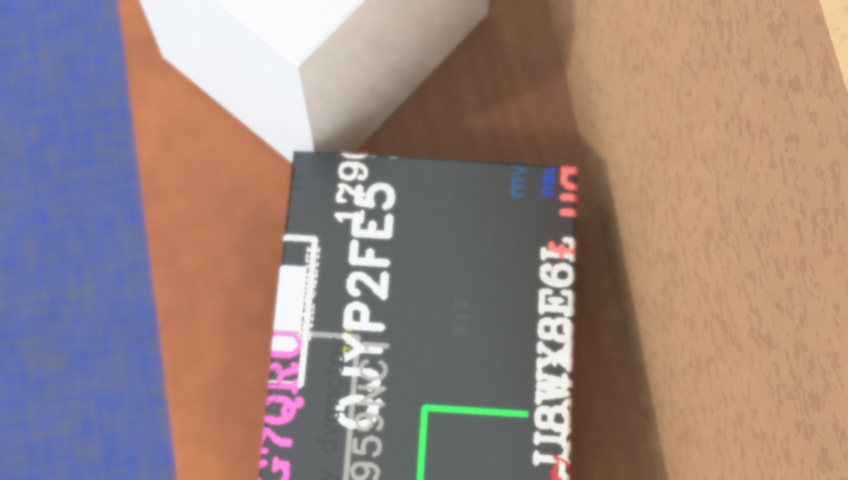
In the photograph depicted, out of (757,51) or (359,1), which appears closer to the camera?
(757,51)

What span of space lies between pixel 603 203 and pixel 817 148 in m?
0.152

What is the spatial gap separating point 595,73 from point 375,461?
10.8 cm

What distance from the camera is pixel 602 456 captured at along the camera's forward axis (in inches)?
12.51

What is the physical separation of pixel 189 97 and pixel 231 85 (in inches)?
1.15

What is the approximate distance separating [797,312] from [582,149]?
15.5 centimetres

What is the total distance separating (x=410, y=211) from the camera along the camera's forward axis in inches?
12.07

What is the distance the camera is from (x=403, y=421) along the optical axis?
29.0cm

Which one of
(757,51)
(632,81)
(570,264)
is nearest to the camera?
(757,51)

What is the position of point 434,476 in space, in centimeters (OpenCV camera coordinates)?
(0.2, 5.3, 28.6)

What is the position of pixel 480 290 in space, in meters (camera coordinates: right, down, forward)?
(0.013, 0.012, 0.300)

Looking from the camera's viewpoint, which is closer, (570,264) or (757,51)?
(757,51)

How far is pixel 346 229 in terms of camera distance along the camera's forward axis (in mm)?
305

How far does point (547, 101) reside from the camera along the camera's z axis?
0.350 meters

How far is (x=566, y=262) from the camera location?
0.992ft

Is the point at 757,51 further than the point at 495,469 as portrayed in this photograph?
No

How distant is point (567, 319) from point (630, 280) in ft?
0.075

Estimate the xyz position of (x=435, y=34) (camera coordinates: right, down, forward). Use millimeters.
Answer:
(3, -53, 334)

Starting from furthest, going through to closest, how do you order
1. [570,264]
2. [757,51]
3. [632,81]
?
[570,264] > [632,81] > [757,51]

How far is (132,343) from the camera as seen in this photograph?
3.455 feet

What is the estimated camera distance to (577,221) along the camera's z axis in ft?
1.110

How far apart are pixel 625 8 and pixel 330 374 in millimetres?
105

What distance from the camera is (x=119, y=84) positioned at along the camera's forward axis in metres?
1.131
